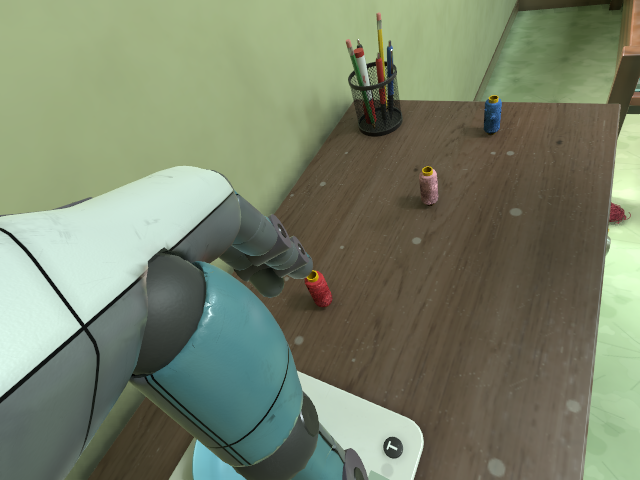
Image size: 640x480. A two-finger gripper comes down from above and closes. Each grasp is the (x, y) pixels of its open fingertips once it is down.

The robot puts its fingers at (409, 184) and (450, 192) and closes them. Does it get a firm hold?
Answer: Yes

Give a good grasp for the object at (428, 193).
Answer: [[412, 190], [445, 186]]

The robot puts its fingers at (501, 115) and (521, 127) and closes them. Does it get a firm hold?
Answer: No

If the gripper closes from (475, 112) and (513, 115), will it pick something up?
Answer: Yes

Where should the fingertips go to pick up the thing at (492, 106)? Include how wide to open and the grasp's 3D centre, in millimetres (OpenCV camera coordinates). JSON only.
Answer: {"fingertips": [[477, 117], [508, 115]], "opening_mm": 44, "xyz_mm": [266, -190, 597]}

